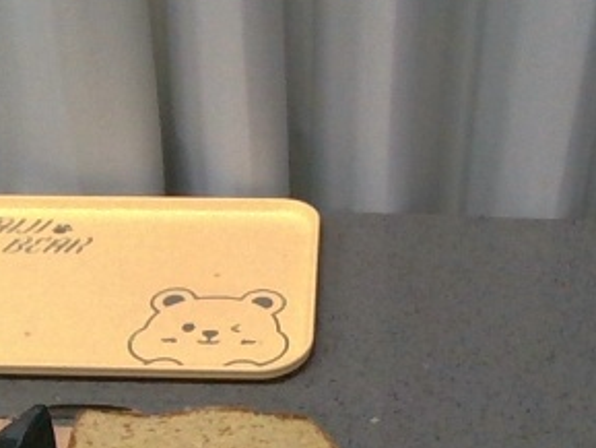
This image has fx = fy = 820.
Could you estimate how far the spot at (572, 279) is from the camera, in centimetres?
62 centimetres
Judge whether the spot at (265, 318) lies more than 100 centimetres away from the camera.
No
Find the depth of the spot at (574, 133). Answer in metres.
0.67 metres
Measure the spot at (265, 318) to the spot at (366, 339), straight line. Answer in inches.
3 inches
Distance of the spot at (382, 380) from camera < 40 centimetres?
No
